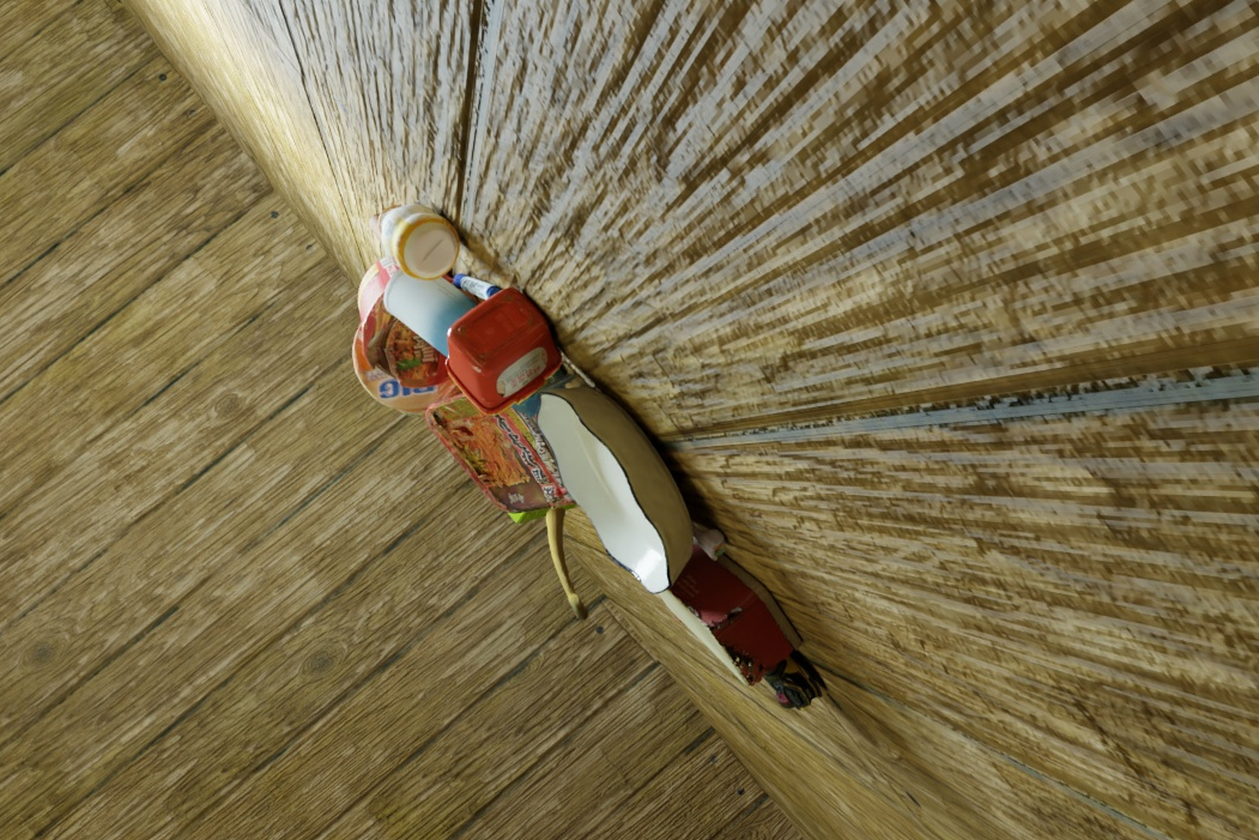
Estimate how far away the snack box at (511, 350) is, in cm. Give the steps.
Edges: (456, 384), (546, 317)
Actual size across the line of sight ≈ 9.8 cm
Apparent size = sqrt((546 - 456)^2 + (384 - 317)^2) = 112 px
Focal length ≈ 1100 px
Distance = focal length * actual size / apparent size = 1100 * 9.8 / 112 = 96.2 cm
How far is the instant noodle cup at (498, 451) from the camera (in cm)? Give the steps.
Edges: (448, 391), (549, 508)
Actual size across the line of sight ≈ 16.8 cm
Apparent size = sqrt((549 - 448)^2 + (508 - 391)^2) = 155 px
Distance = focal length * actual size / apparent size = 1100 * 16.8 / 155 = 119.2 cm
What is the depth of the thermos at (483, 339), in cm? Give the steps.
Edges: (402, 268), (524, 398)
Actual size across the line of sight ≈ 17.7 cm
Apparent size = sqrt((524 - 402)^2 + (398 - 268)^2) = 178 px
Distance = focal length * actual size / apparent size = 1100 * 17.7 / 178 = 109.4 cm
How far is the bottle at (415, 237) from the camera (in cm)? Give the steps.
Edges: (381, 241), (459, 241)
Actual size across the line of sight ≈ 7.4 cm
Apparent size = 459 - 381 = 78 px
Distance = focal length * actual size / apparent size = 1100 * 7.4 / 78 = 104.4 cm
